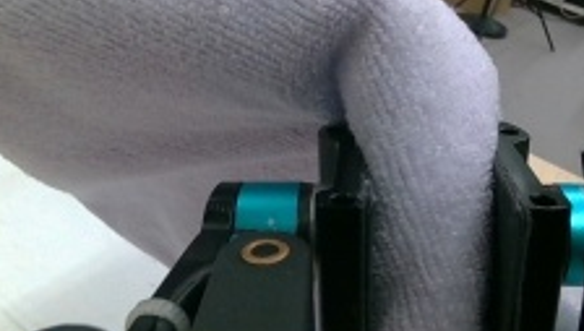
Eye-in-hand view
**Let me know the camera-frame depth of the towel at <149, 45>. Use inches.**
3.4 in

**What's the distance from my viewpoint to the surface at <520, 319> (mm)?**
77 mm

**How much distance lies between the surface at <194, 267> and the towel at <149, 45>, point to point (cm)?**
3.3 cm

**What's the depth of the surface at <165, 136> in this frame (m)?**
0.102 m

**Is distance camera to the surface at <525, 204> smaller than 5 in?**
Yep

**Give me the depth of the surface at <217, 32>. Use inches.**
3.3 in

